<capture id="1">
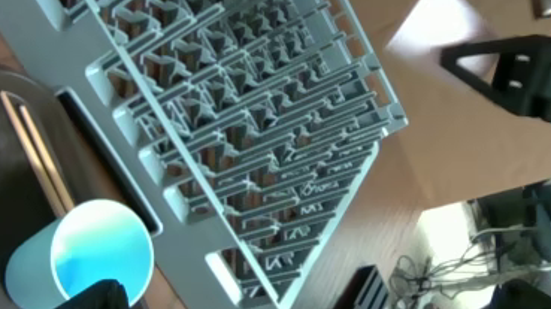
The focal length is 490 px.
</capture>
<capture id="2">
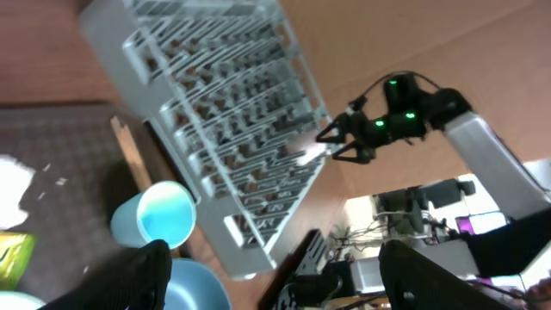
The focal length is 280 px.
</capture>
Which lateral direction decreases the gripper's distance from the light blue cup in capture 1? left
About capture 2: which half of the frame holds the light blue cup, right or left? left
